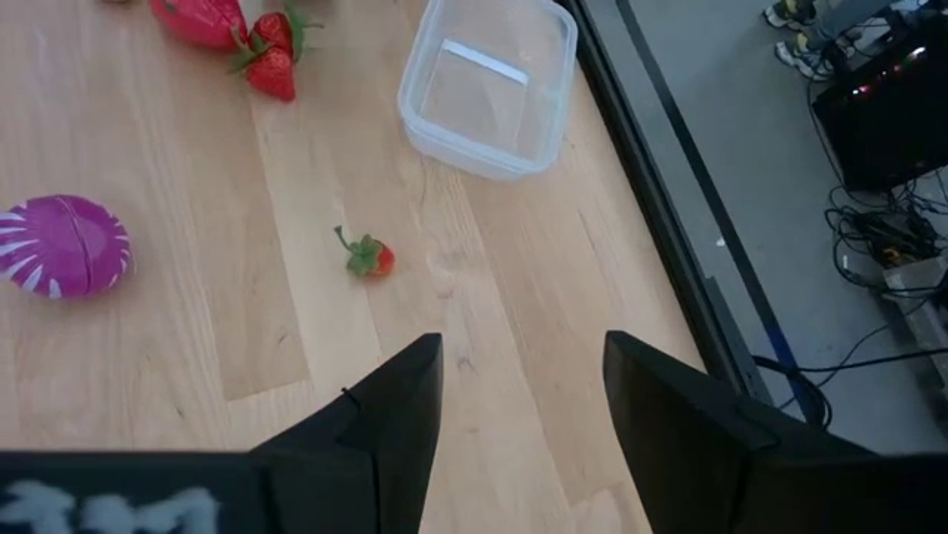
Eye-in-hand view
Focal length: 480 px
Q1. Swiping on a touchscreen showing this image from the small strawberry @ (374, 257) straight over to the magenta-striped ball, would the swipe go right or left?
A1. left

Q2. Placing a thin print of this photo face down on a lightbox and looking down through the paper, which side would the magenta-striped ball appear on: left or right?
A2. right

